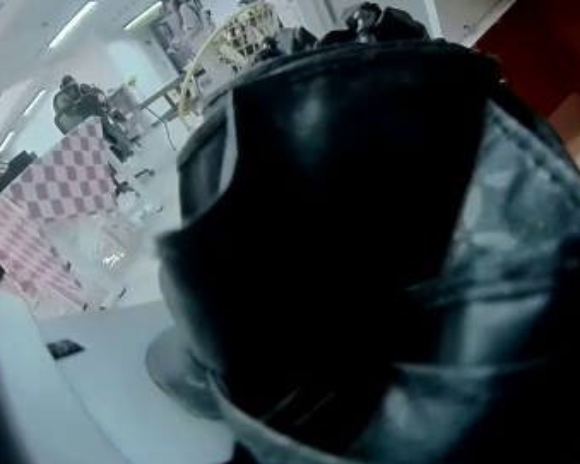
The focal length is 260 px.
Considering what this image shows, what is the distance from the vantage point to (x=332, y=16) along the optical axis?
13.44 inches

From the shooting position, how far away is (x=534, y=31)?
73mm

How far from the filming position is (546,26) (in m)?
0.07

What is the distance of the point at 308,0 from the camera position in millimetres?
325

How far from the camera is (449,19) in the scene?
3.56 inches

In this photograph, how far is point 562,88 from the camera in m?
0.09

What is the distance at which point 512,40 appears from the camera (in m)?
0.08

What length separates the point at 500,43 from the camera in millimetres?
85

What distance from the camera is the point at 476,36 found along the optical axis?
0.284 ft
